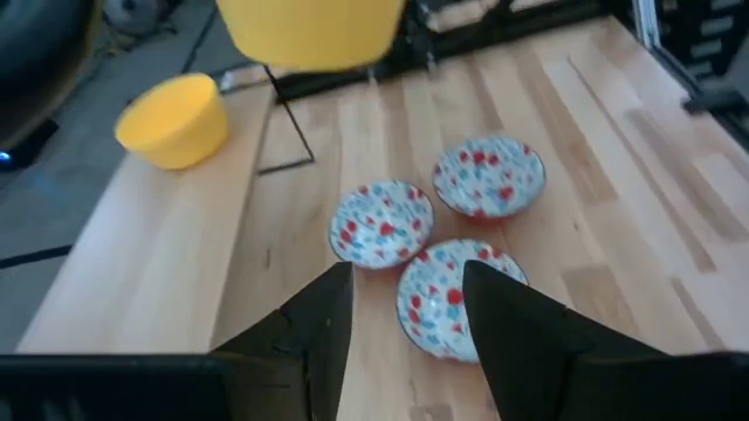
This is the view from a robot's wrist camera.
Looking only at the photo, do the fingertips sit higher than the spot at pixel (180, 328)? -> Yes.
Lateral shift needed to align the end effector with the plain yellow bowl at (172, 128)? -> Left 0.217 m.
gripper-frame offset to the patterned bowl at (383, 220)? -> Left 0.004 m, down 0.113 m, forward 0.345 m.
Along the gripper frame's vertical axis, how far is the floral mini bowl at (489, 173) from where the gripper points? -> Down 0.058 m.
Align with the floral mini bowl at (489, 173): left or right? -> Right.
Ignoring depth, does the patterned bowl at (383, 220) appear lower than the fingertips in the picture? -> No.
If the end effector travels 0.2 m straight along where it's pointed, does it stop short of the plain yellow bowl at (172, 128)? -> Yes.
